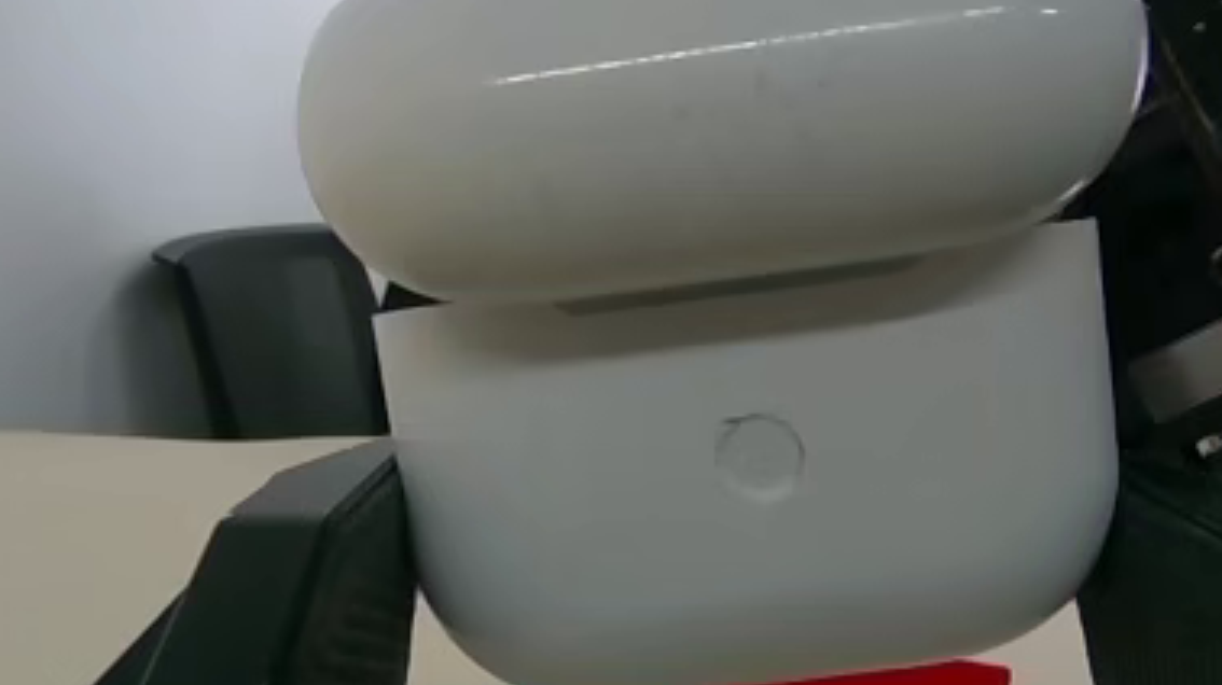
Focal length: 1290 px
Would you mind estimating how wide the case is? 3 cm
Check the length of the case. 5 cm
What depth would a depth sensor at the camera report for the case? 8 cm
